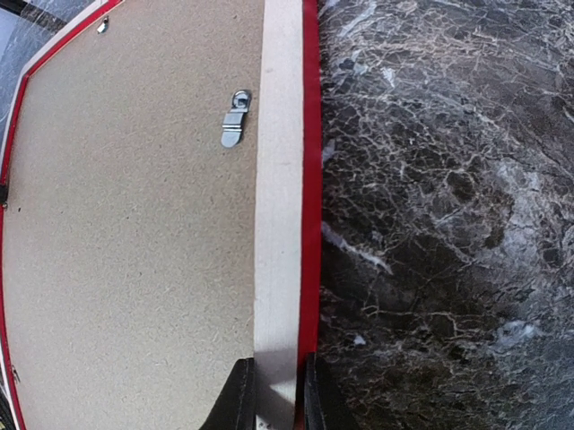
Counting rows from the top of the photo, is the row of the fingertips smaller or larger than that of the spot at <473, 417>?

Smaller.

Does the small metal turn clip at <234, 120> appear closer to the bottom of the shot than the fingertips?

No.

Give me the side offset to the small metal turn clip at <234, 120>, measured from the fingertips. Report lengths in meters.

left by 0.018

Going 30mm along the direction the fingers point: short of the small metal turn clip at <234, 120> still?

Yes.

